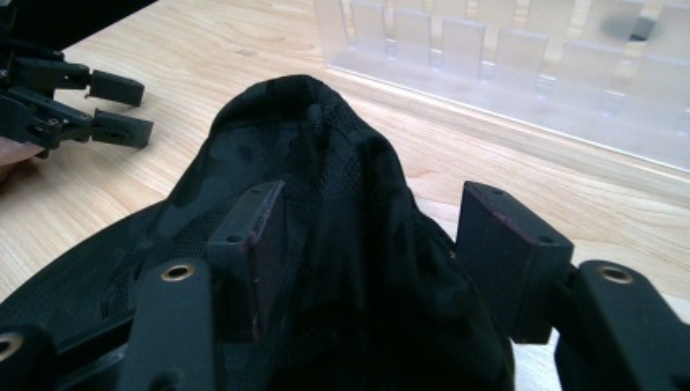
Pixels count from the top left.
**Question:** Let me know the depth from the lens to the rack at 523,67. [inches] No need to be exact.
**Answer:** Roughly 9in.

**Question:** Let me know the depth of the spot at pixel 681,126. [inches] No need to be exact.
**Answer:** Roughly 8in.

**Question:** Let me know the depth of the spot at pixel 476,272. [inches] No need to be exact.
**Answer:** Roughly 4in.

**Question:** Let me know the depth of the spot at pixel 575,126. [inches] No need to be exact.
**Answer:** Roughly 9in.

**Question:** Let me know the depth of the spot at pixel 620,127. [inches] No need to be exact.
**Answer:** Roughly 9in.

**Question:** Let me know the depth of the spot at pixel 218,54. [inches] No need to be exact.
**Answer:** Roughly 15in.

